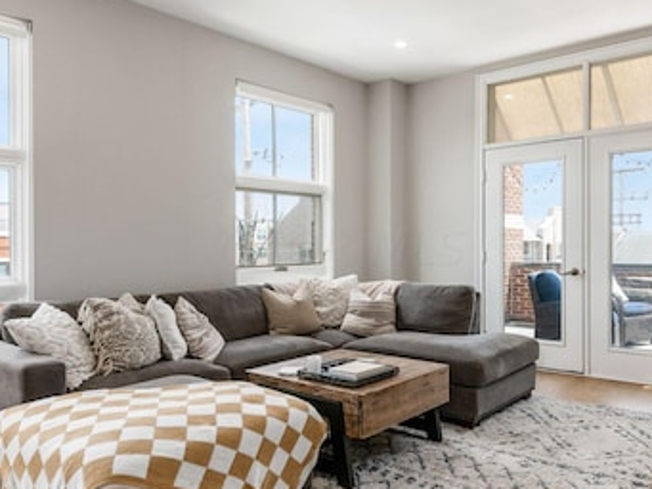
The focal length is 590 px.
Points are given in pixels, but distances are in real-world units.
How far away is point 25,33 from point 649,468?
13.5 ft

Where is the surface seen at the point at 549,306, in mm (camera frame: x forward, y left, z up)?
(4972, -1918, -532)

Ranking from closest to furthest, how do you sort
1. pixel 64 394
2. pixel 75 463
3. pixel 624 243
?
pixel 75 463 < pixel 64 394 < pixel 624 243

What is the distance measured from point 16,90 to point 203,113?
4.22 ft

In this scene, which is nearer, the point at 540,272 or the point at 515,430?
the point at 515,430

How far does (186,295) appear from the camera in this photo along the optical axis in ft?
13.2

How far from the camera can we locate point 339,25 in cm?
445

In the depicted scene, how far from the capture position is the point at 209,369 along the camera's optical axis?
10.8 feet

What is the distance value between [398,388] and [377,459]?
382mm

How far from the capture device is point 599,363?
4.67 metres

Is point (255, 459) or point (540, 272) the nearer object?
point (255, 459)

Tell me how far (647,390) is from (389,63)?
3448 mm

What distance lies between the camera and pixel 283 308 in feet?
14.2

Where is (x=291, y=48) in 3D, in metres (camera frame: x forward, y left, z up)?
(4.97, 0.28, 1.65)

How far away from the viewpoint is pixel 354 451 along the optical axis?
119 inches

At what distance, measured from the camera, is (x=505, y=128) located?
5.33 meters

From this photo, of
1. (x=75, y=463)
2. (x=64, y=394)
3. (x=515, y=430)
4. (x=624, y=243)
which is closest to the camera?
(x=75, y=463)

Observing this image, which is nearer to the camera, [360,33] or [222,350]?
[222,350]

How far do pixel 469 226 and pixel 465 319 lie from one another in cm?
146

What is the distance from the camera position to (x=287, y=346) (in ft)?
12.6

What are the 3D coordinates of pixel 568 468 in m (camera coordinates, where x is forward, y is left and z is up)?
(2.73, -1.15, -1.06)

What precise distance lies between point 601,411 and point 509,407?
1.85 feet

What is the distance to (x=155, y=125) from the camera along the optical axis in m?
4.13
